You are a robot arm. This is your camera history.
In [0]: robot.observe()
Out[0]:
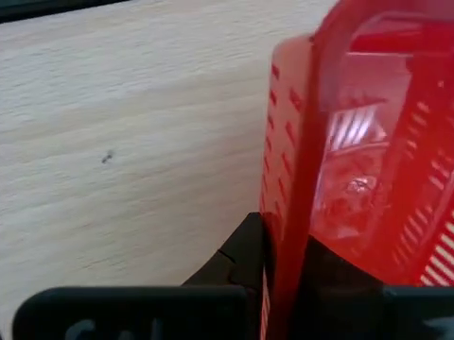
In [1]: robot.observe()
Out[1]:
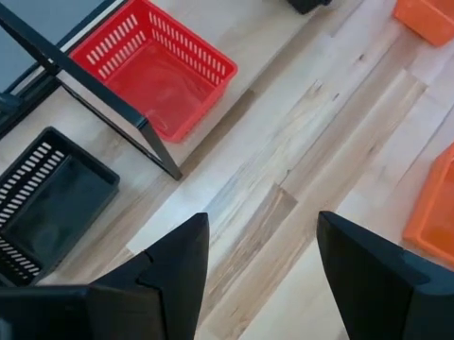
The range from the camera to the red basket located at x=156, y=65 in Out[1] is 40 centimetres.
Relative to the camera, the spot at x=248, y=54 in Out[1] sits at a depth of 41 centimetres.
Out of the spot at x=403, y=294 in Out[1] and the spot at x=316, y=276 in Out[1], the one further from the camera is the spot at x=316, y=276 in Out[1].
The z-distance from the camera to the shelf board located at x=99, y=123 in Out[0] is 14 centimetres.
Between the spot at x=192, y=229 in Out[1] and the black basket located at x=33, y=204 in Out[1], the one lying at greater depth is the black basket located at x=33, y=204 in Out[1].
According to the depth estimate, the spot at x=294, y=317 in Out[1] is 36 centimetres from the camera.
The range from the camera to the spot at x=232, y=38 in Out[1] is 41 centimetres.
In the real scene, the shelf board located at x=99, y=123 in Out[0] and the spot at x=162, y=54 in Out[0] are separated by 4 centimetres, point to point.
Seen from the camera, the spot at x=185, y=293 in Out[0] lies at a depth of 4 centimetres.
